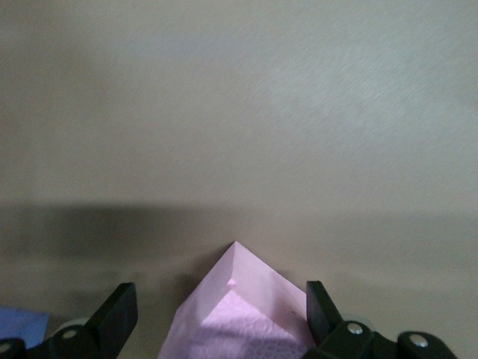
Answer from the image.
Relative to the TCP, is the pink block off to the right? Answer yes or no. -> yes
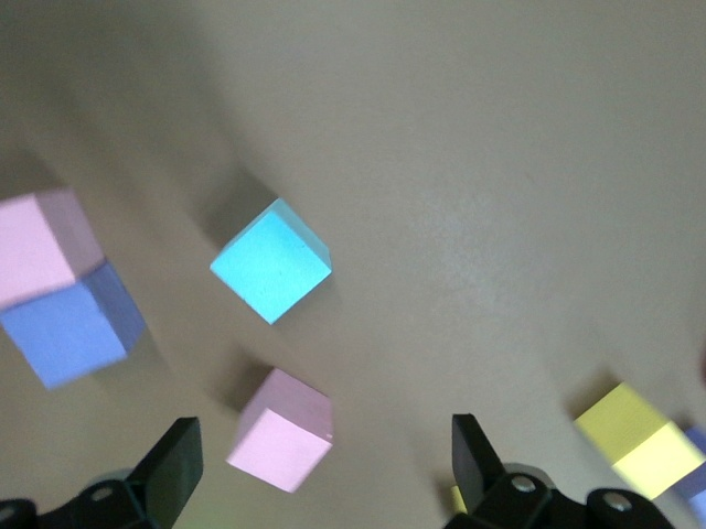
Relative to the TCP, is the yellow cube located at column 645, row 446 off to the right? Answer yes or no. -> yes
